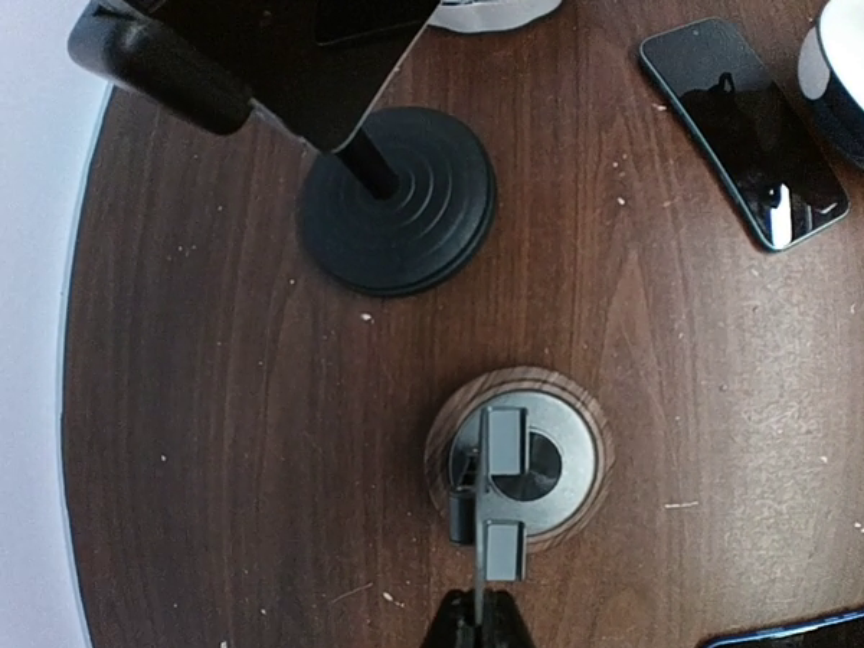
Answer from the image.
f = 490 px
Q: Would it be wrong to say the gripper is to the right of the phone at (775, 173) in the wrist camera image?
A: yes
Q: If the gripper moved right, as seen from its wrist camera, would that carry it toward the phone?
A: yes
